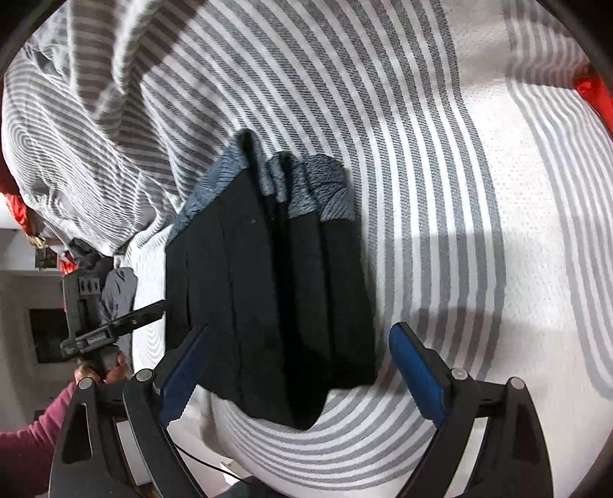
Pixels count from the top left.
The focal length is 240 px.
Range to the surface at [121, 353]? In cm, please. The z-distance from the camera to the surface at [121, 353] is 24.2cm.
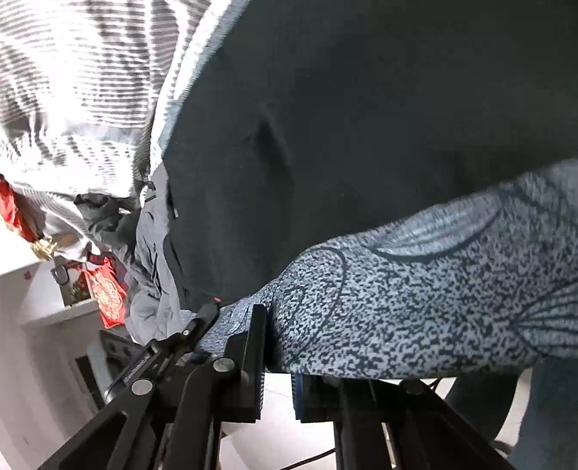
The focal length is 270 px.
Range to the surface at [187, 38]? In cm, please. The z-distance from the camera to the surface at [187, 38] is 31.3cm.
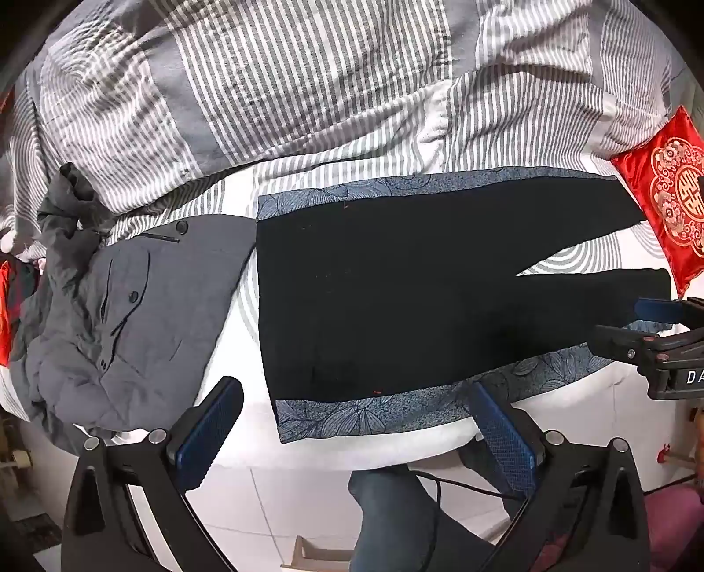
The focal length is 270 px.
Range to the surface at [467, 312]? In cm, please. The z-distance from the camera to the surface at [467, 312] is 35.5cm.
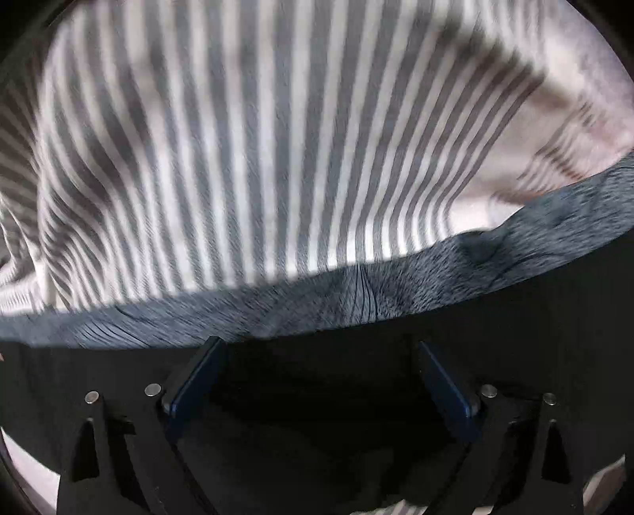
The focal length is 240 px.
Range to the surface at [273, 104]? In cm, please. The z-distance from the camera to the surface at [273, 104] is 8.4cm.
